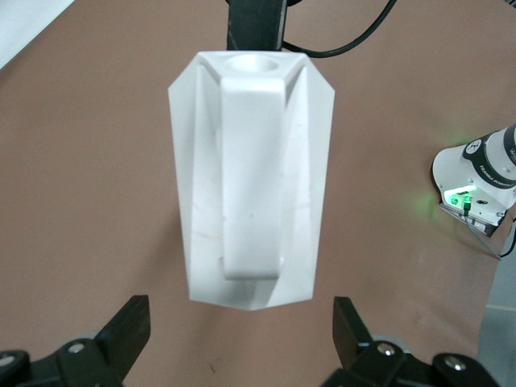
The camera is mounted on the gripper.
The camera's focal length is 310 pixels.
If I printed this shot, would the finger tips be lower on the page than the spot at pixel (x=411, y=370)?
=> no
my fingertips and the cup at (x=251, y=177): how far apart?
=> 7.4 cm
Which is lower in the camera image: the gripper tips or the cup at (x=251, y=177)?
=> the gripper tips
